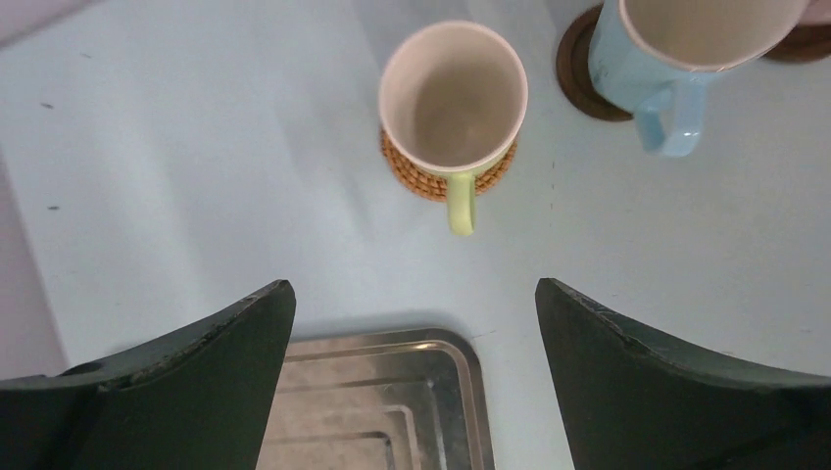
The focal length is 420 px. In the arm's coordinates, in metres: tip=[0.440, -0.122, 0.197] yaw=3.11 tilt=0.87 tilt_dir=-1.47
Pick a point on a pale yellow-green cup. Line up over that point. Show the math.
Pale yellow-green cup: at (454, 82)
Going straight down, the gripper lands at: (455, 257)
Gap right in the image ≈ 0.005 m
Gap up in the image ≈ 0.118 m
Image right, in the arm's axes = (cos(yaw), sin(yaw)) = (cos(3.11), sin(3.11)) = (-1.000, 0.032)
Image up, in the arm's axes = (-sin(yaw), cos(yaw)) = (-0.032, -1.000)
Move = gap right × image right + gap up × image up = 0.005 × (-1.000, 0.032) + 0.118 × (-0.032, -1.000) = (-0.009, -0.118) m
Target = tip + move = (0.440, -0.122) + (-0.009, -0.118) = (0.431, -0.240) m
Distance to move = √((-0.009)² + (-0.118)²) = 0.118 m
Lined up before the move (within 0.02 m)? 0.118 ≥ 0.02, so no
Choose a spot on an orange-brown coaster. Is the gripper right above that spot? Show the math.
Orange-brown coaster: at (428, 185)
Going straight down, the gripper lands at: (455, 257)
Gap right in the image ≈ -0.021 m
Gap up in the image ≈ 0.058 m
Image right, in the arm's axes = (cos(yaw), sin(yaw)) = (cos(3.11), sin(3.11)) = (-1.000, 0.032)
Image up, in the arm's axes = (-sin(yaw), cos(yaw)) = (-0.032, -1.000)
Move = gap right × image right + gap up × image up = -0.021 × (-1.000, 0.032) + 0.058 × (-0.032, -1.000) = (0.019, -0.059) m
Target = tip + move = (0.440, -0.122) + (0.019, -0.059) = (0.459, -0.181) m
Distance to move = √(0.019² + (-0.059)²) = 0.062 m
Lined up (within 0.02 m)? 0.062 ≥ 0.02, so no
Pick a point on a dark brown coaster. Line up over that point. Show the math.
Dark brown coaster: at (804, 48)
Going straight down, the gripper lands at: (455, 257)
Gap right in the image ≈ 0.246 m
Gap up in the image ≈ 0.149 m
Image right, in the arm's axes = (cos(yaw), sin(yaw)) = (cos(3.11), sin(3.11)) = (-1.000, 0.032)
Image up, in the arm's axes = (-sin(yaw), cos(yaw)) = (-0.032, -1.000)
Move = gap right × image right + gap up × image up = 0.246 × (-1.000, 0.032) + 0.149 × (-0.032, -1.000) = (-0.251, -0.141) m
Target = tip + move = (0.440, -0.122) + (-0.251, -0.141) = (0.189, -0.263) m
Distance to move = √((-0.251)² + (-0.141)²) = 0.288 m
Lined up before the move (within 0.02 m)? 0.288 ≥ 0.02, so no
